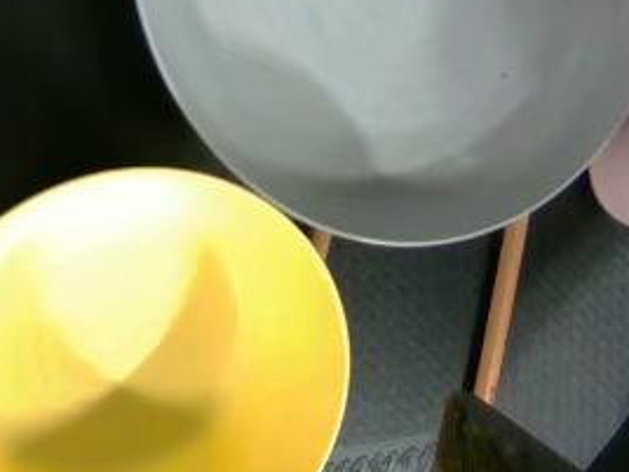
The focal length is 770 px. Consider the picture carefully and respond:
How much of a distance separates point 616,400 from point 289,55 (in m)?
0.20

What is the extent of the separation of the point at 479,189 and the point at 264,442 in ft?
0.36

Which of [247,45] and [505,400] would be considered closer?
[247,45]

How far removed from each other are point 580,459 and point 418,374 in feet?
0.30

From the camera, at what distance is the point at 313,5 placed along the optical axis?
0.24 metres

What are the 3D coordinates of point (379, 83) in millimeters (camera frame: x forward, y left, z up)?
(257, -21, 51)

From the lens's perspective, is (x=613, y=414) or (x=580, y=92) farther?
(x=613, y=414)

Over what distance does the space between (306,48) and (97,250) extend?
92 mm

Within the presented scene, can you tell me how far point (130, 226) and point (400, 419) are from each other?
0.13m

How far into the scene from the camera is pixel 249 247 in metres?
0.22

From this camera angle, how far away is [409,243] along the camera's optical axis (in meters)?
0.24

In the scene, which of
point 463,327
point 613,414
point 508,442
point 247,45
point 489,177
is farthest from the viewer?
point 613,414

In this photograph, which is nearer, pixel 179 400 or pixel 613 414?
pixel 179 400

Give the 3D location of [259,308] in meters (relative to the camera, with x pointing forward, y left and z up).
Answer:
(0.236, 0.018, -0.022)

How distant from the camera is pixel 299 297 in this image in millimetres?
223

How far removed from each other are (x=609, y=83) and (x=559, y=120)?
0.02 m

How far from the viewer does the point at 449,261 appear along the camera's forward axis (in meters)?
0.29

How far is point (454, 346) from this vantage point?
29.9cm

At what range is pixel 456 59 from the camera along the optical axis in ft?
0.88

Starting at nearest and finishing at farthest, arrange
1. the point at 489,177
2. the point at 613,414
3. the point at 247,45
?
the point at 247,45
the point at 489,177
the point at 613,414

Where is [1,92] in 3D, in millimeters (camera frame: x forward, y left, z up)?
(208, 90, 41)

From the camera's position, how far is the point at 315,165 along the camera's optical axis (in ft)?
0.81

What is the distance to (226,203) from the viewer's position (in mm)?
203
